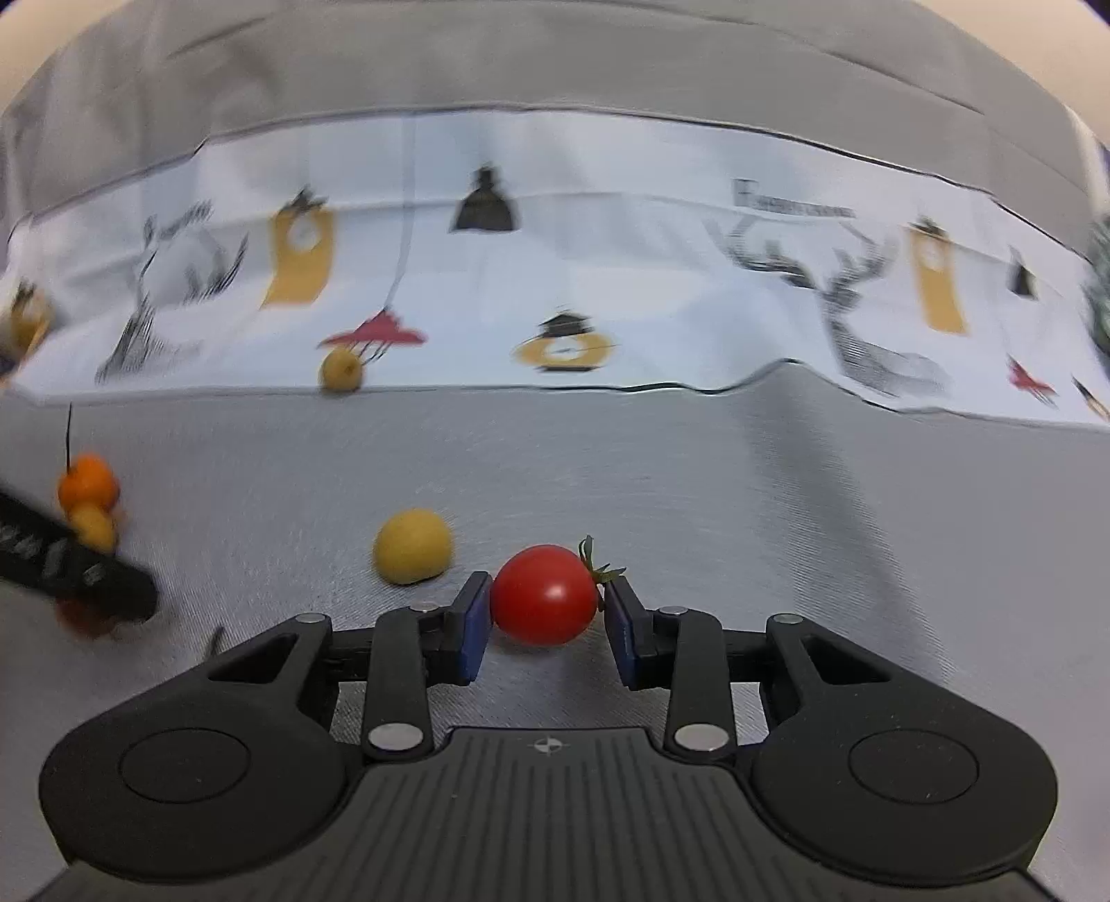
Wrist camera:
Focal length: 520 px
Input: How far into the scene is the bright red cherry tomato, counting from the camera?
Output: 129 millimeters or so.
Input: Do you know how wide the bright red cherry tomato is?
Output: roughly 28 millimeters
